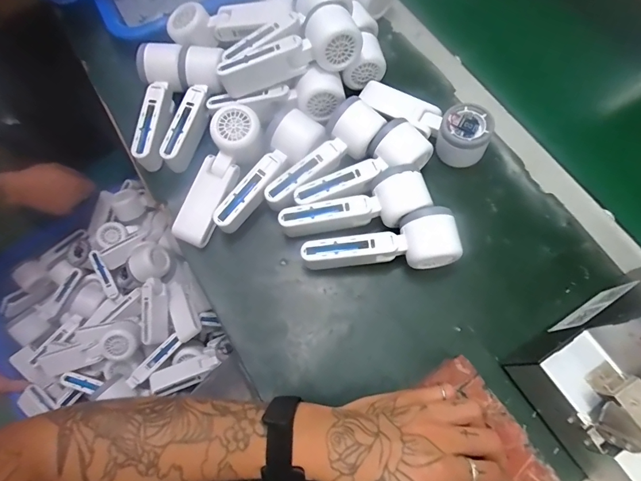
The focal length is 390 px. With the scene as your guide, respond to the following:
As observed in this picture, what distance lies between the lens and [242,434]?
31.5cm

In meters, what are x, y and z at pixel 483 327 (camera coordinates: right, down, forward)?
(0.173, 0.092, 0.414)

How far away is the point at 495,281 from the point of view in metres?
0.433

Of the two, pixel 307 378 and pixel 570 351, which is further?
pixel 307 378

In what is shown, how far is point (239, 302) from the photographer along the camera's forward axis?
432 millimetres

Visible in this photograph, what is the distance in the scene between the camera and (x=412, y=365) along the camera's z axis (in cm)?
40.3

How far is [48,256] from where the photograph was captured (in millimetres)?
777

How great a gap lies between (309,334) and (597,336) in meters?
0.263

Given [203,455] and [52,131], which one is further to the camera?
[52,131]

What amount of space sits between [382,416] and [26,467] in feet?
0.894

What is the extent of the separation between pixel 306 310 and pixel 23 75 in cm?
60.8

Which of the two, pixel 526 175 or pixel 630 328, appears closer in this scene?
pixel 630 328

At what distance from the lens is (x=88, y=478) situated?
30.7 centimetres

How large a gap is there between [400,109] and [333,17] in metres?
0.127

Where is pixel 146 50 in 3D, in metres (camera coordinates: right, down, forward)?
(-0.211, -0.230, 0.475)

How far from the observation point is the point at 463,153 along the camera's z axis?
1.540 feet

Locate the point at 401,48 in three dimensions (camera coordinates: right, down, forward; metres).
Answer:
(0.112, -0.264, 0.539)

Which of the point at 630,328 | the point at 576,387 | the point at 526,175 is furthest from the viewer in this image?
the point at 526,175

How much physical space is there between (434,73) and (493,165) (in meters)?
0.153

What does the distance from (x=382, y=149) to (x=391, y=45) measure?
0.636 ft

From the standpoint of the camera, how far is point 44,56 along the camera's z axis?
0.667 meters

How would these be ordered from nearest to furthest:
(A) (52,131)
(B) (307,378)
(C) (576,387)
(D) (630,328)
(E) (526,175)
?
(D) (630,328) → (C) (576,387) → (B) (307,378) → (E) (526,175) → (A) (52,131)

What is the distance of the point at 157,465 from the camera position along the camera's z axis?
1.022ft
